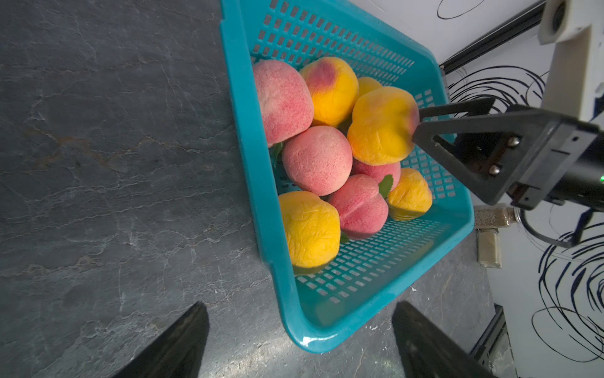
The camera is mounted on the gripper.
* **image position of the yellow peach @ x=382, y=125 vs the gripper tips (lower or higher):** Higher.
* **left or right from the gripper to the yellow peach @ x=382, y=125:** Right.
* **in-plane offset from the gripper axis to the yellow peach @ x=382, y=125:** Right 3.2 inches and up 1.9 inches.
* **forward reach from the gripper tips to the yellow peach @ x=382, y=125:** 6.0 inches.
